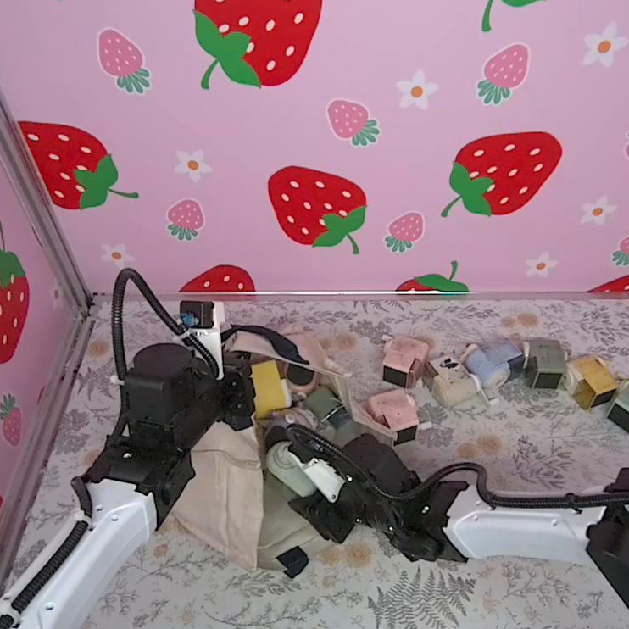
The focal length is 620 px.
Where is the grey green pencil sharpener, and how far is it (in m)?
(546, 361), 1.062 m
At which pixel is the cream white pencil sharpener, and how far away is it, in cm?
(453, 383), 105.4 cm
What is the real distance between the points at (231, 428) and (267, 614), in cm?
27.4
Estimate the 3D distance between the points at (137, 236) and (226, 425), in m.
0.54
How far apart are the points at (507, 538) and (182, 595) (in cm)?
50.4
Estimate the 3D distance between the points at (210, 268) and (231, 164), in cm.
23.7
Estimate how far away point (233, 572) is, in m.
0.87
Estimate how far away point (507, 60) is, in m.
0.92
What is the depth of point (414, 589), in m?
0.88
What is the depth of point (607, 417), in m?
1.05
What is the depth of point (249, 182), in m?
1.08
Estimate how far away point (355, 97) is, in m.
0.97
